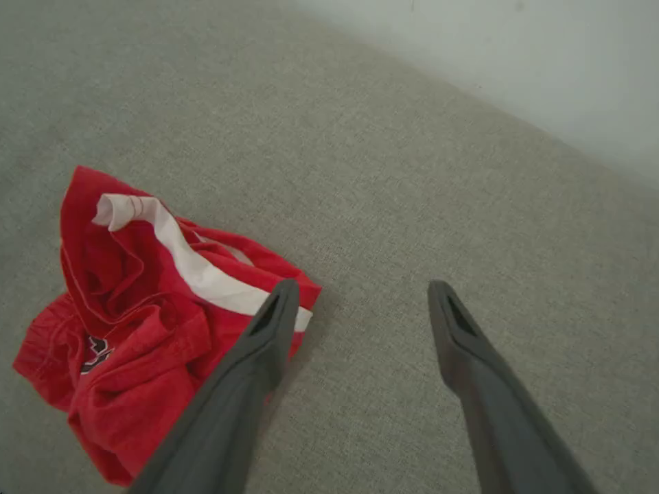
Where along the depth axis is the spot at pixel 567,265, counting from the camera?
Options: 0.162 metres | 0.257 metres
0.257 metres
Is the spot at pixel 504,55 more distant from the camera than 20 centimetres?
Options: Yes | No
Yes
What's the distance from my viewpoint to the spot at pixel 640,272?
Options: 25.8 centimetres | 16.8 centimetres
25.8 centimetres
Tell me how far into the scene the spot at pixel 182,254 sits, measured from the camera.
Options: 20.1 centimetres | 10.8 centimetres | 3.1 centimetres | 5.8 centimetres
20.1 centimetres
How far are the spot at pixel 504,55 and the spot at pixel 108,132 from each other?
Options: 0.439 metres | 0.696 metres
0.439 metres
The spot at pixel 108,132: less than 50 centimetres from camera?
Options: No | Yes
Yes
